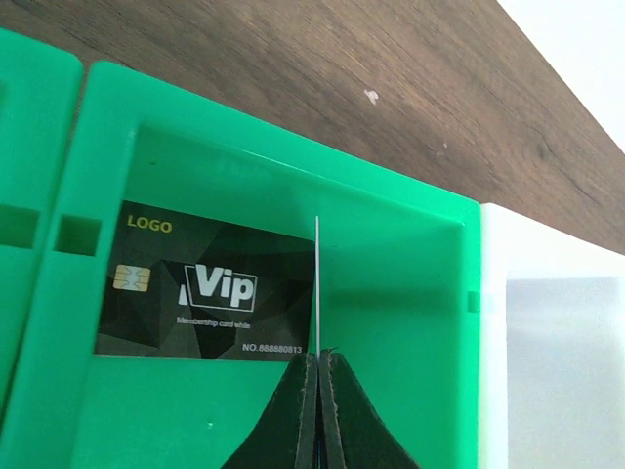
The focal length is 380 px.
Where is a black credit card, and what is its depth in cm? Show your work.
Location: (200, 287)
Edge pixels: (200, 356), (221, 221)
Size in the image = sqrt((221 - 200)**2 + (356 - 221)**2) = 137 px
Actual size ~ 5.3 cm
Depth = focal length * actual size / size in the image = 380 * 5.3 / 137 = 14.7 cm
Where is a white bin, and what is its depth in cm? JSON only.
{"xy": [552, 371], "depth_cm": 20.6}
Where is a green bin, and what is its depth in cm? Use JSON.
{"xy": [157, 146], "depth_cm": 8.8}
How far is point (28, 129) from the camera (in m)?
0.067
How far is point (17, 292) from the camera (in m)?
0.064
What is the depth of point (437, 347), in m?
0.125
